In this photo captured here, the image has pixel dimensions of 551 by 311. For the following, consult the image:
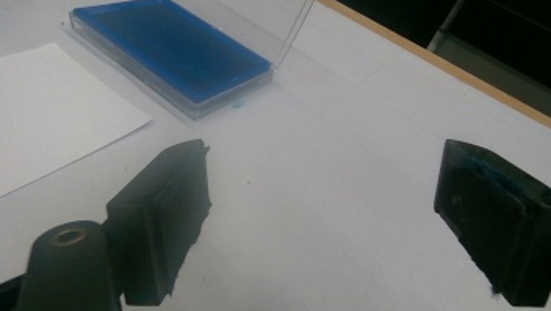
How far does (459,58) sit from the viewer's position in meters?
1.54

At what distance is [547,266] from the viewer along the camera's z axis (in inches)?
2.66

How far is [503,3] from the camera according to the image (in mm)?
1340

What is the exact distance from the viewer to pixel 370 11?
1.75 metres

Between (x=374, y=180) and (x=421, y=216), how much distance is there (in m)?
0.04

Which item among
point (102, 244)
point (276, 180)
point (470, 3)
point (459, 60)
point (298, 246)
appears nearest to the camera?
point (102, 244)

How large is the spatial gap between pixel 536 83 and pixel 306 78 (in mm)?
1563

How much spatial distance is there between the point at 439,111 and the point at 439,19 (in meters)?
1.45

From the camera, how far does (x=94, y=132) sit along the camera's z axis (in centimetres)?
20.3

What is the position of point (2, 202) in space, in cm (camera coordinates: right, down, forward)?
(-12.4, 2.1, 16.1)

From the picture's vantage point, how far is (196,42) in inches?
10.76

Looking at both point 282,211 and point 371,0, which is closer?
point 282,211

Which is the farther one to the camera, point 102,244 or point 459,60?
point 459,60

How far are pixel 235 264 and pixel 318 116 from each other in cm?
14.5

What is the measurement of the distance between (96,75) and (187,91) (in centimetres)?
6.7

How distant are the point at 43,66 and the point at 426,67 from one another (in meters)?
0.37

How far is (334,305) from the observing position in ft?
0.54

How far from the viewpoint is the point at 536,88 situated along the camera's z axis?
4.589ft

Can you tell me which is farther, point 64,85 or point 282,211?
point 64,85

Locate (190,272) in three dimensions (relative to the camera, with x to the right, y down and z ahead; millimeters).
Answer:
(-39, 54, 158)

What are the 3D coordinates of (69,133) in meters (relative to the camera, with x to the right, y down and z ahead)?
(-0.116, -0.012, 0.198)

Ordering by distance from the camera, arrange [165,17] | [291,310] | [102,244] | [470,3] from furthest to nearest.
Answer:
[470,3], [165,17], [291,310], [102,244]

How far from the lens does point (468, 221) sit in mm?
85
